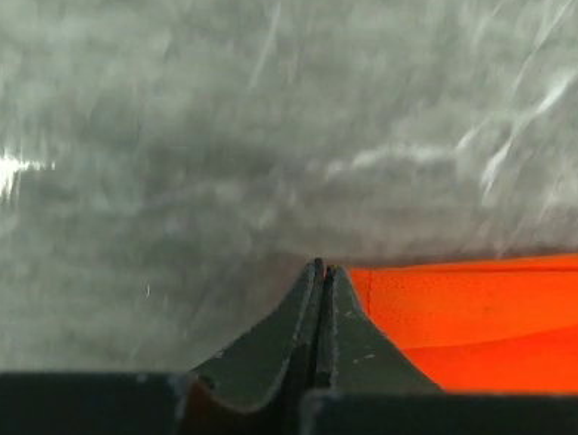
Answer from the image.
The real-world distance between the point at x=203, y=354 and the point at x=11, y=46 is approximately 100 mm.
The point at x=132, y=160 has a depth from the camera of 170 mm.
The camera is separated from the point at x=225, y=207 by 179 mm.
